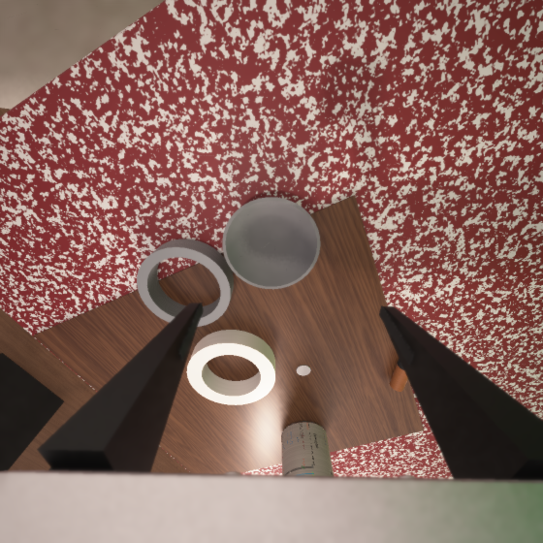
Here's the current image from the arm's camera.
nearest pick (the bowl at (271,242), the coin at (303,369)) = The bowl
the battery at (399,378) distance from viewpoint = 33 centimetres
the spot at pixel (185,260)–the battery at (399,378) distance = 31 centimetres
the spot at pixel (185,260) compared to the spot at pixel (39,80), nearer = The spot at pixel (185,260)
